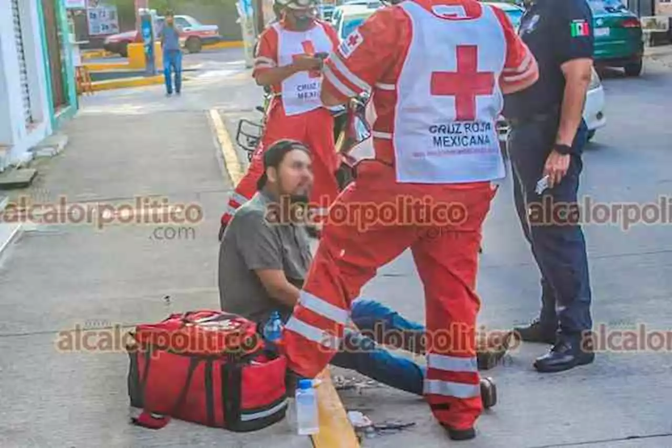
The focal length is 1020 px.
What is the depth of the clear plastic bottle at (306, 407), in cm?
406.6
